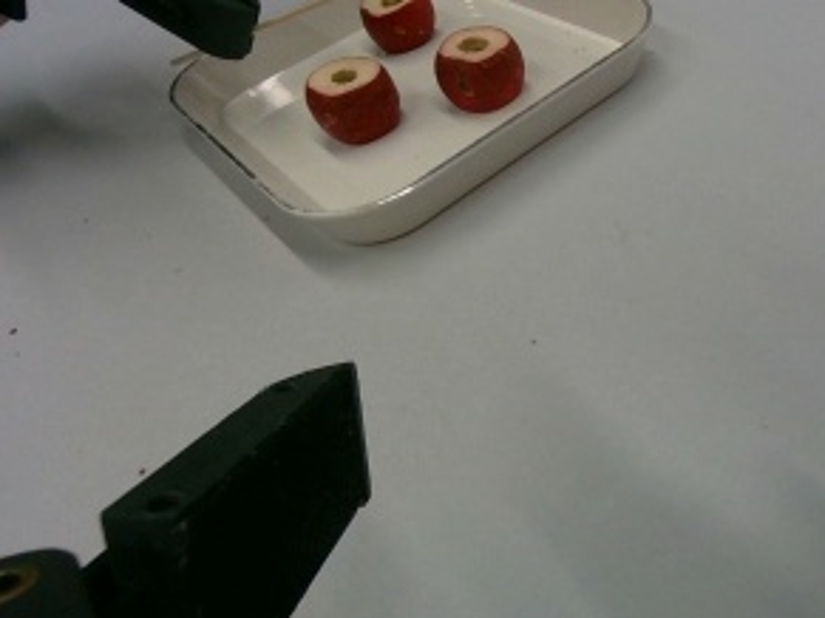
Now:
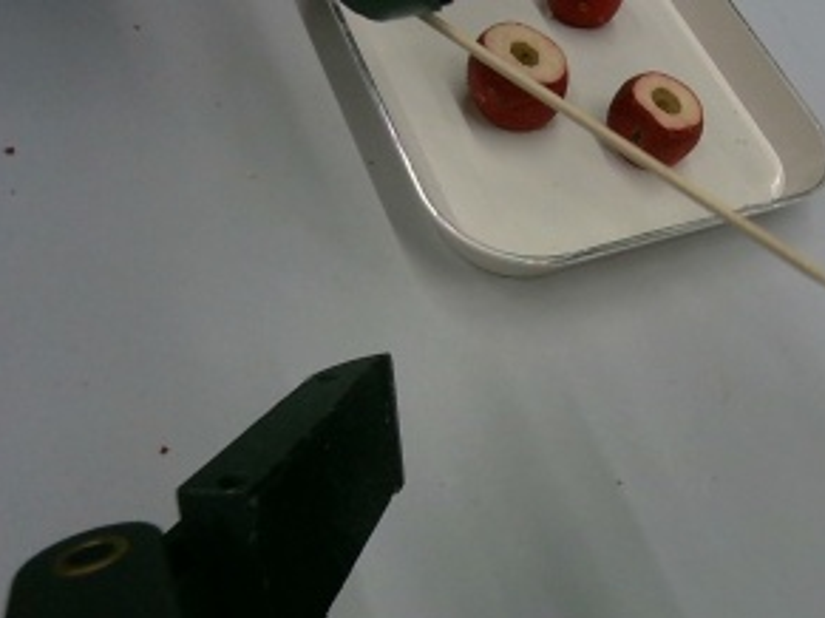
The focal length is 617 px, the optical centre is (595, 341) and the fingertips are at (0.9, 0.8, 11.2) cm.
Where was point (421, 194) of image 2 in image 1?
[278, 201]
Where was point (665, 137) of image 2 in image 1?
[482, 69]
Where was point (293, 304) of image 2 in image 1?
[224, 336]
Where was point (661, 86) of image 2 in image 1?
[465, 37]
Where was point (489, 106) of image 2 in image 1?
[335, 129]
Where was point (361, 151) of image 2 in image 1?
[254, 212]
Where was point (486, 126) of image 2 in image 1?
[349, 149]
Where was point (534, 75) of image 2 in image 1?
[354, 85]
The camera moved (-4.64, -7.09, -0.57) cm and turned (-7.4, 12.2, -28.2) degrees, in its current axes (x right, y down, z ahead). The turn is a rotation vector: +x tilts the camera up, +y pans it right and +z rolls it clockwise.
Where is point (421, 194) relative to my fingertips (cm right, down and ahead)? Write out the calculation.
Match in image 1: (278, 201)
Lens distortion: small
Without the rotation = (278, 201) rotated by (7.4, -12.2, 28.2) degrees = (222, -107)
Shift in y = -107 - 194 = -301 px
Pixels from centre = -107 - 341 = -448 px
Depth = (focal length * move down - pixels from centre * move ahead) / shift = (617 * (-7.09) - (-448) * (-0.57)) / (-301) = (-4374.53 - 255.36) / (-301) = -4629.89 / (-301) = 15.4 cm
Right of the camera = (x - centre x) * depth / focal length = (421 - 595) * 15.4 / 617 = -4.3 cm
Down from the camera = (y - centre y) * depth / focal length = (194 - 341) * 15.4 / 617 = -3.7 cm
Offset = (right, down, depth) - fingertips = (-4.3, -3.7, 15.4) - (0.9, 0.8, 11.2) = (-5.2, -4.5, 4.2) cm
Would the fingertips close on that exact spot? no
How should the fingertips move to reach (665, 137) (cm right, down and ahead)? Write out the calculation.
Match in image 1: (482, 69)
Lens distortion: small
Without the rotation = (482, 69) rotated by (7.4, -12.2, 28.2) degrees = (515, -101)
Shift in y = -101 - 137 = -238 px
Pixels from centre = -101 - 341 = -442 px
Depth = (focal length * move down - pixels from centre * move ahead) / shift = (617 * (-7.09) - (-442) * (-0.57)) / (-238) = (-4374.53 - 251.94) / (-238) = -4626.47 / (-238) = 19.4 cm
Right of the camera = (x - centre x) * depth / focal length = (665 - 595) * 19.4 / 617 = 2.2 cm
Down from the camera = (y - centre y) * depth / focal length = (137 - 341) * 19.4 / 617 = -6.4 cm
Offset = (right, down, depth) - fingertips = (2.2, -6.4, 19.4) - (0.9, 0.8, 11.2) = (1.3, -7.2, 8.2) cm
Would the fingertips close on that exact spot? no
